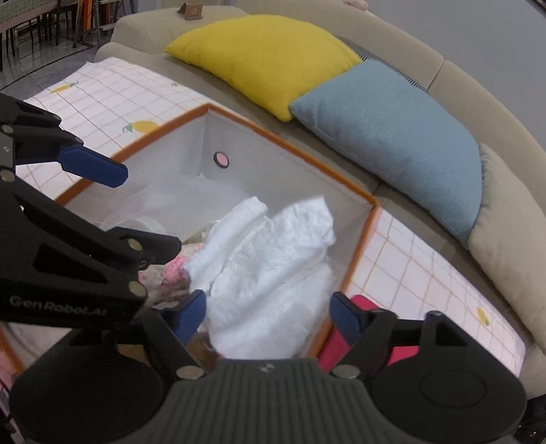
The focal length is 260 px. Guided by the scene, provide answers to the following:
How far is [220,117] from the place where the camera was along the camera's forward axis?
27.1cm

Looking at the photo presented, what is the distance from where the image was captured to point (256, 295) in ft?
0.562

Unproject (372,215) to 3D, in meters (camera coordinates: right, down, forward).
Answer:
(0.091, -0.006, 0.234)

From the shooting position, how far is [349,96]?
1.474 ft

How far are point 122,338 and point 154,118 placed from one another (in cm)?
43.7

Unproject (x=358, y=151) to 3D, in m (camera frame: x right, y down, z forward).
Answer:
(0.150, -0.124, 0.436)

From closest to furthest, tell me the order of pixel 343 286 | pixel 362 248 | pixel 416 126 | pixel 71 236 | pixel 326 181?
pixel 71 236
pixel 343 286
pixel 362 248
pixel 326 181
pixel 416 126

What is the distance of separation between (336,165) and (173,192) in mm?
305

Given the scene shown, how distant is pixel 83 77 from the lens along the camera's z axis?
0.459 m

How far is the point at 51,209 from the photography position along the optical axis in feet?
0.219

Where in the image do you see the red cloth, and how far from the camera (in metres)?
(333,350), 0.145 metres

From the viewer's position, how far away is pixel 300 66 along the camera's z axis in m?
0.486

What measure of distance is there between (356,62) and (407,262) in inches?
21.43

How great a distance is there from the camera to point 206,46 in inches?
19.93

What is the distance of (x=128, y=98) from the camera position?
0.433 m

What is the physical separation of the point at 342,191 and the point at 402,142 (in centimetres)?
25.1

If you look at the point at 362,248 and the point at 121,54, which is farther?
the point at 121,54

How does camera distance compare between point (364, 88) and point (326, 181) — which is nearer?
point (326, 181)
